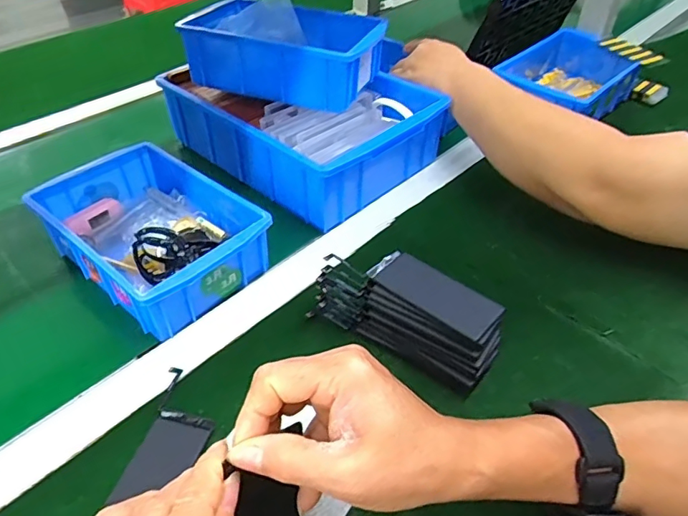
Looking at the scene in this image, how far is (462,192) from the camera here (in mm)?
542

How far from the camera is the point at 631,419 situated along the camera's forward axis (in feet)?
0.95

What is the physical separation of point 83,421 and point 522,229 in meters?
0.42

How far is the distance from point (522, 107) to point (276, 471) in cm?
43.2

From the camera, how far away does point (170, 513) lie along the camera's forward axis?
0.21 m

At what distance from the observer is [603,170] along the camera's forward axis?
46.3 centimetres

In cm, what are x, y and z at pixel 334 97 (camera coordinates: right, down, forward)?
(-1.0, -16.3, 51.9)

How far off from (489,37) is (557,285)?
39.5 cm

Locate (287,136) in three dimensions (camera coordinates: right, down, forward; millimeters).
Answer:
(-57, -121, 510)

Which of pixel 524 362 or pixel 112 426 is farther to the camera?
pixel 524 362

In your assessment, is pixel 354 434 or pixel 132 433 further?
pixel 132 433

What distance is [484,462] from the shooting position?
0.25 m

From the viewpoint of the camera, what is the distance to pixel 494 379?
0.40 m

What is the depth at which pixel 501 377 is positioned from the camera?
1.301 ft

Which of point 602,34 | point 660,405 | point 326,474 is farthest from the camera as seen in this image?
point 602,34

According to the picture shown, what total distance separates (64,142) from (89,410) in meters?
0.45

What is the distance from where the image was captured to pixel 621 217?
474 mm

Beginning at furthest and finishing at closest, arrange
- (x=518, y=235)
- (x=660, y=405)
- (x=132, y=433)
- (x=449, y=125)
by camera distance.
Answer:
(x=449, y=125), (x=518, y=235), (x=132, y=433), (x=660, y=405)

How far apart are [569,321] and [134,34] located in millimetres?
910

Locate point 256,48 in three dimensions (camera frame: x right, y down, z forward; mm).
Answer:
(-88, -211, 515)

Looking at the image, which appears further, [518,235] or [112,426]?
[518,235]

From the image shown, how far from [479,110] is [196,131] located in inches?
12.95

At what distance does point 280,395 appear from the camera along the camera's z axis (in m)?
0.24
